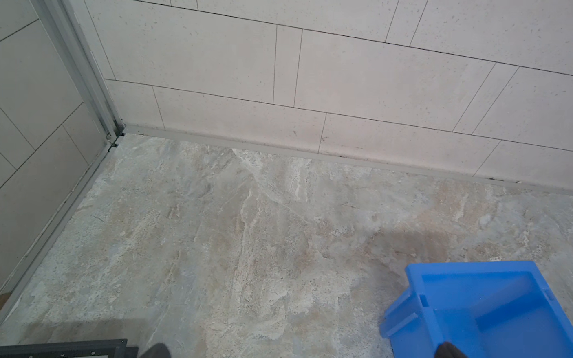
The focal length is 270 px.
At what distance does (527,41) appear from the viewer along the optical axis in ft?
1.163

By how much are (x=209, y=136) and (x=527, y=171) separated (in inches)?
24.40

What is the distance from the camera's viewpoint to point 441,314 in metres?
0.331

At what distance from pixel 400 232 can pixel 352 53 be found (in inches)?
10.27

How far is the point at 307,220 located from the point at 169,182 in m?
0.221

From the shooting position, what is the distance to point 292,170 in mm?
472

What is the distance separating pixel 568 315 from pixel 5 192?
2.500ft

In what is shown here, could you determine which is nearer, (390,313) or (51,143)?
(390,313)

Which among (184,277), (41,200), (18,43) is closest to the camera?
(184,277)

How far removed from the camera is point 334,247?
1.267 ft

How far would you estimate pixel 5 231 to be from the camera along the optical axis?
378 mm

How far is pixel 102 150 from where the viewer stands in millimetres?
514

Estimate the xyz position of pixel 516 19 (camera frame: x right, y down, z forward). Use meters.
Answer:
(0.299, -0.192, 0.341)

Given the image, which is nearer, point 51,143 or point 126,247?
point 126,247

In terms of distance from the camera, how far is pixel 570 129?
43.1 centimetres

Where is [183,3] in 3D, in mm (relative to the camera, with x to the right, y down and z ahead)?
(-135, -218, 388)

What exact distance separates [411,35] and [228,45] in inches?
10.25

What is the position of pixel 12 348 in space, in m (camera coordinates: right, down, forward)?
(-0.250, 0.146, 0.263)

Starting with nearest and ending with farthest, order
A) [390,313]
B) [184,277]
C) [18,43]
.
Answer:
1. [390,313]
2. [184,277]
3. [18,43]

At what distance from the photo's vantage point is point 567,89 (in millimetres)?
388

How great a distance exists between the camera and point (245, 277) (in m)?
0.352

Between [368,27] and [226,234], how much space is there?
0.330 metres
